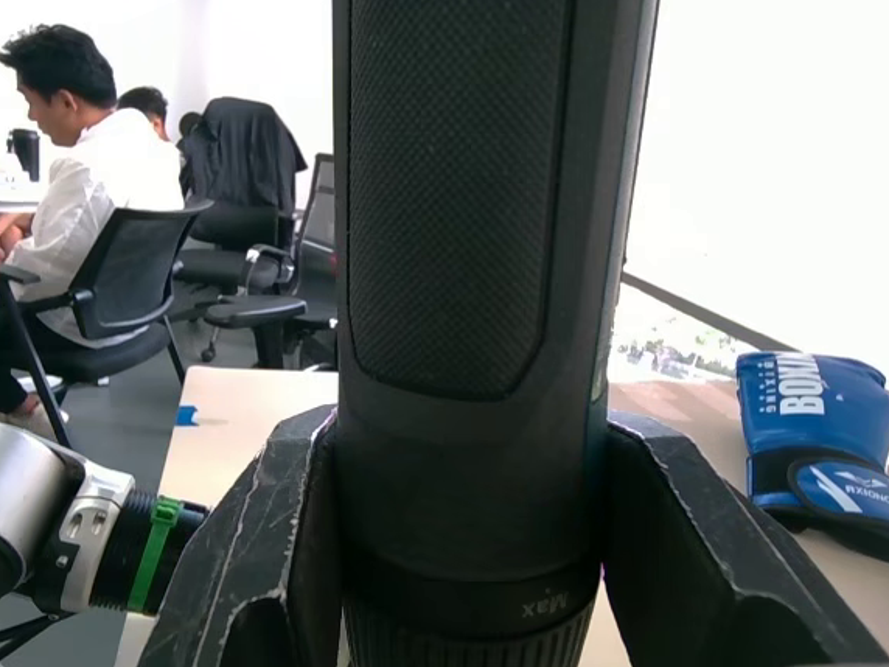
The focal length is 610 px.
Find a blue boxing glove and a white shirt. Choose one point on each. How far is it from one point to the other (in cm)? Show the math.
Blue boxing glove: pixel (819, 415), depth ≈ 61.5 cm
White shirt: pixel (95, 182), depth ≈ 142.2 cm
Offset in the image plane ≈ 126.7 cm
Depth offset = 142.2 - 61.5 = 80.7 cm
Total distance = √(offset in the image plane² + depth offset²) = √(126.7² + 80.7²) = 150.2 cm
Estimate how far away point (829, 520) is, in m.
0.517
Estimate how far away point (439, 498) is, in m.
0.071
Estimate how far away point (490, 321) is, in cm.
6.3
